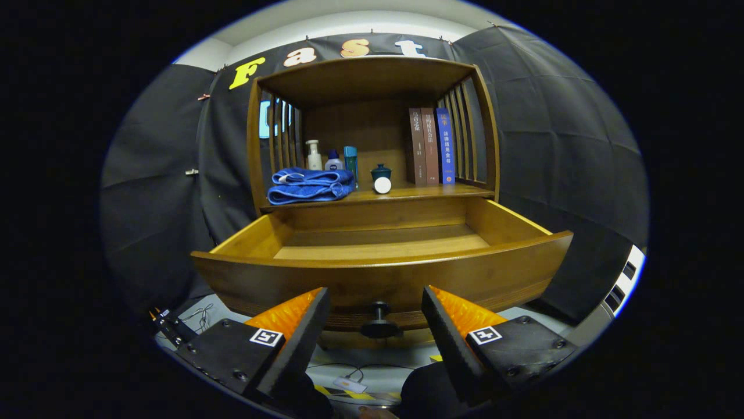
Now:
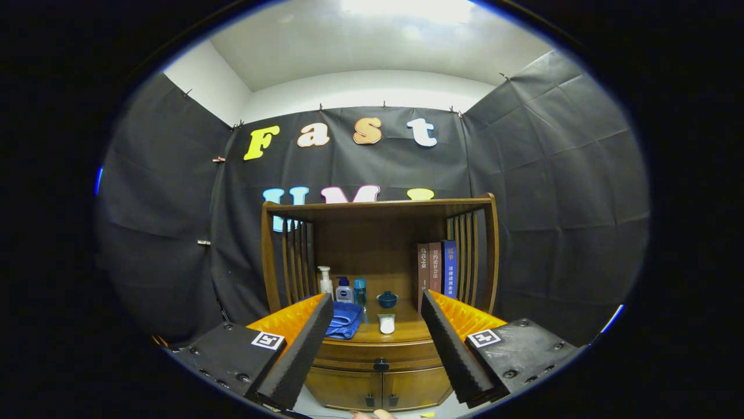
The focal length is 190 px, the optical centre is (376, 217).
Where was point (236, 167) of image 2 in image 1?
[221, 98]
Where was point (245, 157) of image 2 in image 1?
[230, 86]
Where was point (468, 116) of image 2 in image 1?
[457, 44]
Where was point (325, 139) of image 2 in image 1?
[312, 57]
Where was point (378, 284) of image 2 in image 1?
[370, 159]
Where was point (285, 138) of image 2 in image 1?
[271, 63]
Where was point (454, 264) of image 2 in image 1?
[449, 131]
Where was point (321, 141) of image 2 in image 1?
[308, 59]
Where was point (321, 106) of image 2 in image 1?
[307, 37]
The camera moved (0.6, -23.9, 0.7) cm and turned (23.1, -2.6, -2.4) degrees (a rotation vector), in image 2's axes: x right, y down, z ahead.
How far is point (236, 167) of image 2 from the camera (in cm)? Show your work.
Same point in image 1: (221, 98)
Lens distortion: too large to triangulate
Estimated depth ≈ 109.8 cm
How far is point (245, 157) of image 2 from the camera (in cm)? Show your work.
Same point in image 1: (230, 86)
Lens distortion: too large to triangulate
Estimated depth ≈ 113.4 cm
